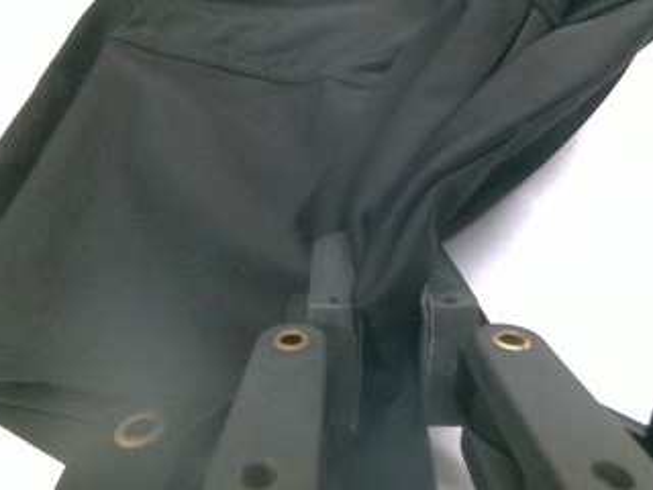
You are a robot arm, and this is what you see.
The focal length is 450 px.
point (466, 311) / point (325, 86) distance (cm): 13.6
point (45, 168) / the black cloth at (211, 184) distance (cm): 7.5
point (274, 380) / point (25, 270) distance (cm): 14.9
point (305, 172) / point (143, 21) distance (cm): 12.3
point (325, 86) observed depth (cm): 18.4
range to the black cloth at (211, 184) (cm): 17.2
